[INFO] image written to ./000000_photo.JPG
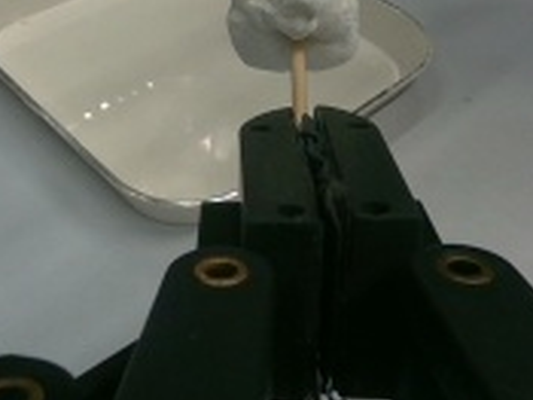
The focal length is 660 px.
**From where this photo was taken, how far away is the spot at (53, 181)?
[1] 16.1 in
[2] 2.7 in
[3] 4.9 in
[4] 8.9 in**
[4] 8.9 in

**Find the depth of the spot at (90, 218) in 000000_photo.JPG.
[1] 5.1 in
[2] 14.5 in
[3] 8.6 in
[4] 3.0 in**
[3] 8.6 in

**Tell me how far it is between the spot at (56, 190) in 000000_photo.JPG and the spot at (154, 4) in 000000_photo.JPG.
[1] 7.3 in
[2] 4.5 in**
[2] 4.5 in

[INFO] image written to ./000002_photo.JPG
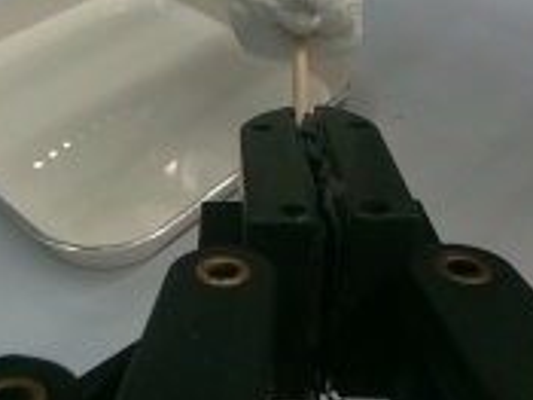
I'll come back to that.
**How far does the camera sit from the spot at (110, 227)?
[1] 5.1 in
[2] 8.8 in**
[2] 8.8 in

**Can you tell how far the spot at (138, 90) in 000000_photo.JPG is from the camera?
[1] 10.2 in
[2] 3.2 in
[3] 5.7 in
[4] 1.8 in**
[1] 10.2 in

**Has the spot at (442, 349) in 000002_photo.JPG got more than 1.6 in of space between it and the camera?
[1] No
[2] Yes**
[2] Yes

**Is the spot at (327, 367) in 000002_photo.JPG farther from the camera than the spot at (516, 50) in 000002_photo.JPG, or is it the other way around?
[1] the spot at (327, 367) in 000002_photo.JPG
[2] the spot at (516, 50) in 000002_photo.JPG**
[2] the spot at (516, 50) in 000002_photo.JPG

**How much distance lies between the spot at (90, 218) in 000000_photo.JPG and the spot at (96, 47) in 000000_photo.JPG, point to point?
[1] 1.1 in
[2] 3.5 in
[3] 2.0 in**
[2] 3.5 in

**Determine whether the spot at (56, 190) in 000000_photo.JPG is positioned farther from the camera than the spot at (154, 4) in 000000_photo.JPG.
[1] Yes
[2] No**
[2] No

